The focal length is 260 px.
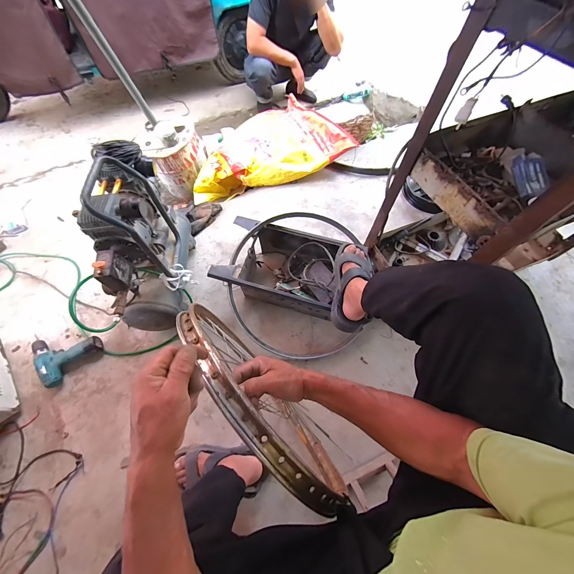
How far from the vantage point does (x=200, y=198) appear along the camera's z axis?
1328mm

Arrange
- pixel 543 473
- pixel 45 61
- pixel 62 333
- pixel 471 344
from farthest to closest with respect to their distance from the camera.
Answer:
pixel 45 61 → pixel 62 333 → pixel 471 344 → pixel 543 473

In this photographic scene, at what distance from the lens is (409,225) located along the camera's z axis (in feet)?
3.115

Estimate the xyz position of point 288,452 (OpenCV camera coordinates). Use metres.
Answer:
(0.002, 0.230, 0.360)

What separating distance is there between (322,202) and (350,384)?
99.2 centimetres

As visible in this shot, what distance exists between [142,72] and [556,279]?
2688 mm

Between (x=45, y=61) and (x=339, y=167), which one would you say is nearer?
(x=339, y=167)

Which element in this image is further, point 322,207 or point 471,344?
point 322,207

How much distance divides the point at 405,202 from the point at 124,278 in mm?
1178

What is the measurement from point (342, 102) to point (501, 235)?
2.106 m

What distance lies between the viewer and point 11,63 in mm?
1483

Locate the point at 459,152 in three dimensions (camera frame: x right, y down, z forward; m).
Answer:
(0.458, -0.356, 0.684)

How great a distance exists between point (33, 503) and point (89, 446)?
0.179 meters

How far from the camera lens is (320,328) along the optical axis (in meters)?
0.935

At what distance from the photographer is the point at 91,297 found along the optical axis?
100.2cm

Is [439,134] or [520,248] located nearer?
[439,134]

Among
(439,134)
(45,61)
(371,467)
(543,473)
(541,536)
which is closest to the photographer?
(541,536)

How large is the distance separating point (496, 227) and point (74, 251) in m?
1.516

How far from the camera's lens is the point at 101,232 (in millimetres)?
678

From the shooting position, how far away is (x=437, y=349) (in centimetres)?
37.9

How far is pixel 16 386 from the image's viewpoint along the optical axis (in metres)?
0.863

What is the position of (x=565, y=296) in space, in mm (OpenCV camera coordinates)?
(1069, 38, 989)

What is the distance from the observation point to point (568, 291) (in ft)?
3.292
